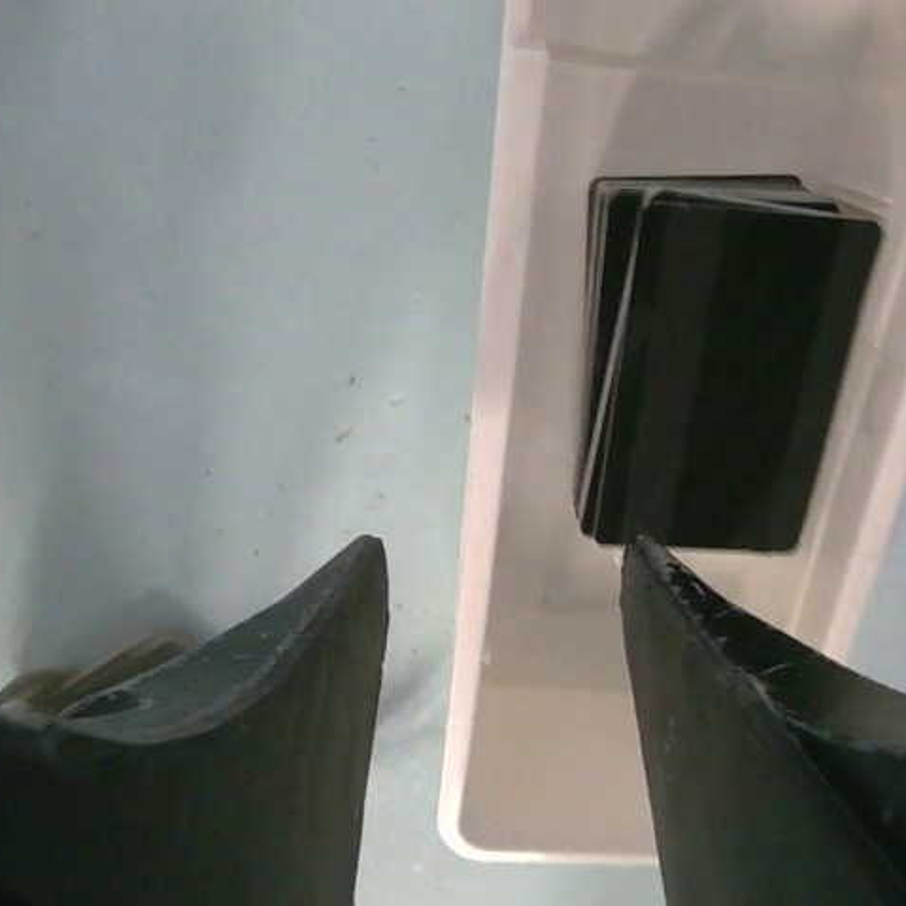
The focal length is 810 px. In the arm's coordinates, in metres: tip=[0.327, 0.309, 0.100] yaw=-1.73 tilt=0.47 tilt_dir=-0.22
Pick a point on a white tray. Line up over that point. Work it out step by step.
White tray: at (863, 95)
Where the gripper would land: (495, 396)
Error right in the picture ~ 0.092 m
Error up in the picture ~ 0.079 m
Picture right, in the arm's axes = (cos(yaw), sin(yaw)) = (cos(-1.73), sin(-1.73)) = (-0.159, -0.987)
Picture up, in the arm's axes = (-sin(yaw), cos(yaw)) = (0.987, -0.159)
Move = error right * picture right + error up * picture up = 0.092 * (-0.159, -0.987) + 0.079 * (0.987, -0.159) = (0.063, -0.103) m
Target = tip + move = (0.327, 0.309) + (0.063, -0.103) = (0.390, 0.206) m
Distance to move = sqrt(0.063**2 + (-0.103)**2) = 0.121 m
Already lined up (within 0.02 m)? 0.121 >= 0.02, so no
